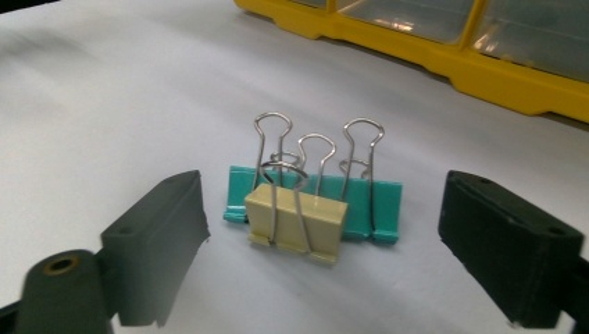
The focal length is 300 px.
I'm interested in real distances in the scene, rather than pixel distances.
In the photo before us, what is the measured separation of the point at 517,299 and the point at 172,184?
91 millimetres

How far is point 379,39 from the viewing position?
252mm

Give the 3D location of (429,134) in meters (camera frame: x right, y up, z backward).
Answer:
(0.088, 0.021, -0.195)

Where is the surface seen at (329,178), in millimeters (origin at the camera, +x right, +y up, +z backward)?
(17, -6, -147)

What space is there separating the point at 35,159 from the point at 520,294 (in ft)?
0.828

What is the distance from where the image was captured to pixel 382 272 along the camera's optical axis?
0.134 metres

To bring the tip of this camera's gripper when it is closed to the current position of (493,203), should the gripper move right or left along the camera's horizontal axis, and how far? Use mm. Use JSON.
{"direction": "right", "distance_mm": 41}

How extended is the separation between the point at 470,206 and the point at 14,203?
222 millimetres

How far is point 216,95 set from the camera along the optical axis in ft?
0.774

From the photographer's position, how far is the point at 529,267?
0.065 m

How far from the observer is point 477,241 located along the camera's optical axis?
0.266ft

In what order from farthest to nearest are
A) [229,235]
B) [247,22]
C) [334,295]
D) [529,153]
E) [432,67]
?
[247,22], [432,67], [529,153], [229,235], [334,295]

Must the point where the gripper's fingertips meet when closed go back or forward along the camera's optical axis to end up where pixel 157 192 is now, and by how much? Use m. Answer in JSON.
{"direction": "back", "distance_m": 0.031}

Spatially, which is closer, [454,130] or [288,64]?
[454,130]

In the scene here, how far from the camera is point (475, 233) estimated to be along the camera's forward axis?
8.1 cm

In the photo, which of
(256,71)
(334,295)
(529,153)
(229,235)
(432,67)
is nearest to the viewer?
(334,295)

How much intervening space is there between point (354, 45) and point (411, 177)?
0.548 feet

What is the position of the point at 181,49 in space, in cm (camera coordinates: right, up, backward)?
(-11.1, 11.5, -29.5)

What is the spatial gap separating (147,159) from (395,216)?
149mm

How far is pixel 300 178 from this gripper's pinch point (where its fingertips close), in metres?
0.034

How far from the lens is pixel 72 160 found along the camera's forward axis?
0.624 ft

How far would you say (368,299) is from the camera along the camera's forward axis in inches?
4.95

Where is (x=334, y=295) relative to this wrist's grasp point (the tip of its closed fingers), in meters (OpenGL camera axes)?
(0.008, -0.048, -0.015)

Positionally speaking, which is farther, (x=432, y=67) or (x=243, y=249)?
(x=432, y=67)

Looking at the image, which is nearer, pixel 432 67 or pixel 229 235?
pixel 229 235

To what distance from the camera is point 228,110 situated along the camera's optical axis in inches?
8.70

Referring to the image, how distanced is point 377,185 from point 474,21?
0.149m
